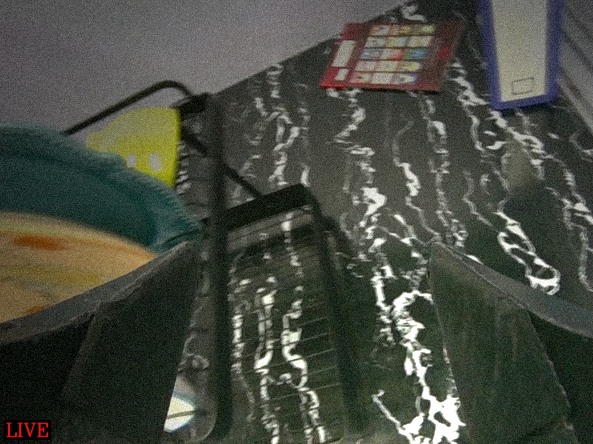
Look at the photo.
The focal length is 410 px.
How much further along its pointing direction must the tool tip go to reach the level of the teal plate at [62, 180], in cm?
Approximately 8.2 cm.
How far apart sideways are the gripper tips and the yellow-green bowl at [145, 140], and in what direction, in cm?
Left: 12.6 cm.
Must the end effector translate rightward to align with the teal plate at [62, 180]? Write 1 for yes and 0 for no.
0
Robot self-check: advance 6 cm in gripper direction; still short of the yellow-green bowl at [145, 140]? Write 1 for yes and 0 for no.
1
